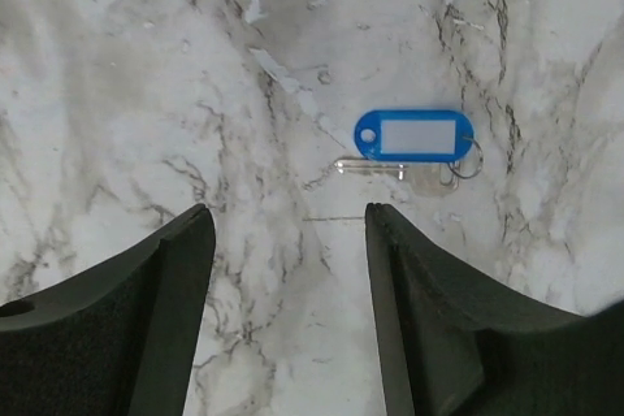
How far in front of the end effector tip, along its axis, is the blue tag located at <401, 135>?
6 centimeters
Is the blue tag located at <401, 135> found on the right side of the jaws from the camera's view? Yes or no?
yes
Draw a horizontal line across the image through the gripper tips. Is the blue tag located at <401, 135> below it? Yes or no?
no
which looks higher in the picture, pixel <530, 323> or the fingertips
the fingertips
